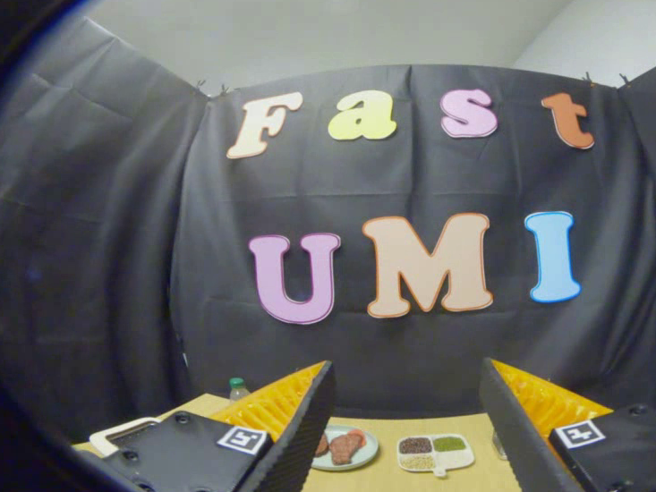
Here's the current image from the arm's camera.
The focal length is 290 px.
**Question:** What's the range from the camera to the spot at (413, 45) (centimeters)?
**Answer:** ~176.7 centimeters.

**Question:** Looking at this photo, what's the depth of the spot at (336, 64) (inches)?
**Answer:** ~81.0 inches.

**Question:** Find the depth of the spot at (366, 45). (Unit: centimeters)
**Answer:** ~182.0 centimeters.

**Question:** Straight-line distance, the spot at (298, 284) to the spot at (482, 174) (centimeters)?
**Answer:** ~65.6 centimeters.

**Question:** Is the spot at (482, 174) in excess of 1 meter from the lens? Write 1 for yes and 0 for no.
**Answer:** 0

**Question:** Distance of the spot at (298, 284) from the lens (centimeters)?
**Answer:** ~86.6 centimeters.

